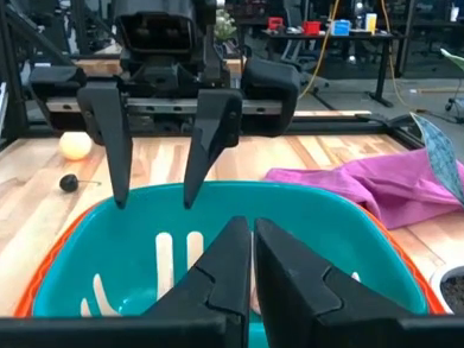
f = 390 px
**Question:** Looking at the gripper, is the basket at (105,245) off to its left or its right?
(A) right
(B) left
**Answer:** (B) left

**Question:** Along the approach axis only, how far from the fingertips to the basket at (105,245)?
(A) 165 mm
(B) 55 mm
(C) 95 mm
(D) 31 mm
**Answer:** (A) 165 mm

